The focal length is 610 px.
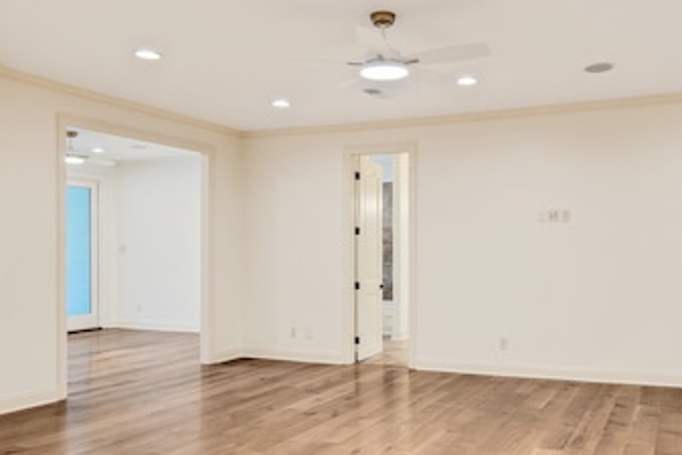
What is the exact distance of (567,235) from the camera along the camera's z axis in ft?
18.6

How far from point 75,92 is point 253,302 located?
302 cm

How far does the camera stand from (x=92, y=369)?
7.01 metres

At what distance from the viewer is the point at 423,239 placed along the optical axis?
6440mm

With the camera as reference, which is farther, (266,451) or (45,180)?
(45,180)

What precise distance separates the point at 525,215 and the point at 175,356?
14.9 ft

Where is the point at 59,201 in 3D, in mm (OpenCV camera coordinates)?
(-2302, -214, 5569)

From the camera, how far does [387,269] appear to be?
1094 centimetres

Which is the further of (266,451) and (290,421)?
(290,421)

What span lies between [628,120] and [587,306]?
1821mm

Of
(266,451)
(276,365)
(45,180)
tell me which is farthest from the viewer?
(276,365)

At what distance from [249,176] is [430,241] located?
8.04ft

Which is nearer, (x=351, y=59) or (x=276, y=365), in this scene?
(x=351, y=59)

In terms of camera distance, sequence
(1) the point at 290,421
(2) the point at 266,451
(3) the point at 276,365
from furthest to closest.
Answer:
(3) the point at 276,365 > (1) the point at 290,421 > (2) the point at 266,451

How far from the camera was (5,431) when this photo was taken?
4.61 meters

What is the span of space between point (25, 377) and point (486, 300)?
407 centimetres

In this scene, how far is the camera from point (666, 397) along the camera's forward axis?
4839 millimetres

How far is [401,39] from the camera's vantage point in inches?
159

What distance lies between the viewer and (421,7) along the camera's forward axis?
351cm

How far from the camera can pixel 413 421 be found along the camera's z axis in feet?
14.6

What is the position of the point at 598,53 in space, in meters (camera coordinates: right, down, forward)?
(1.86, -1.26, 4.18)

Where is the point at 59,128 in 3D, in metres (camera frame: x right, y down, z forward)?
(-2.31, -0.83, 5.62)

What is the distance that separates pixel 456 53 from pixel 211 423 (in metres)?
3.12
